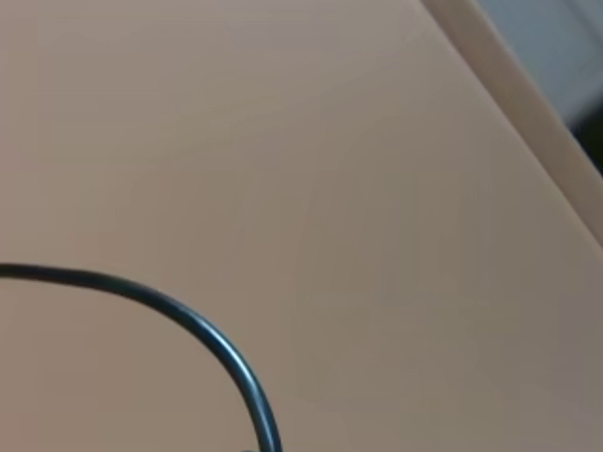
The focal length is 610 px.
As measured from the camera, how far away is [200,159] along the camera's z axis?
542mm

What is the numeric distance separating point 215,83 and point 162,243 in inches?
5.86

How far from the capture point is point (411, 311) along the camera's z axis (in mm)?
554

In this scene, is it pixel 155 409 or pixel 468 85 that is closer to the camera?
pixel 468 85

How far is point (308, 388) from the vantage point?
0.56 meters

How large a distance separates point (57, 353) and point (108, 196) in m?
0.16

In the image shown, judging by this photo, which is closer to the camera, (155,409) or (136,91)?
(136,91)

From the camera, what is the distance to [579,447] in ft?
1.85

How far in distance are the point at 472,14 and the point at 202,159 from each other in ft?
0.84

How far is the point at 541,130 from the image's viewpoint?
21.12 inches

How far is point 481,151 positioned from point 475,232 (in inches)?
2.77

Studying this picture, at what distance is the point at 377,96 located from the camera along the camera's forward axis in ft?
1.75

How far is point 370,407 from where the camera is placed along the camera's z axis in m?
0.56

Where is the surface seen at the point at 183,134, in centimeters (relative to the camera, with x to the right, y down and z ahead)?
(-10.4, -7.9, 54.0)

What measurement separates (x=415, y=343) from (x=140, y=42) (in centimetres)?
36.0

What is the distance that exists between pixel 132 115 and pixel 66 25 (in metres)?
0.09

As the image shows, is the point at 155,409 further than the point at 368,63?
Yes

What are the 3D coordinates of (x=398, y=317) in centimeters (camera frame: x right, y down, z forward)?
(8.8, 8.4, 55.5)

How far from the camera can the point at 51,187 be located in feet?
1.80

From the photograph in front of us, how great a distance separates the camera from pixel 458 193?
542mm

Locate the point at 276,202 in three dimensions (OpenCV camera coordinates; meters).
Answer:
(-0.023, -0.020, 0.545)
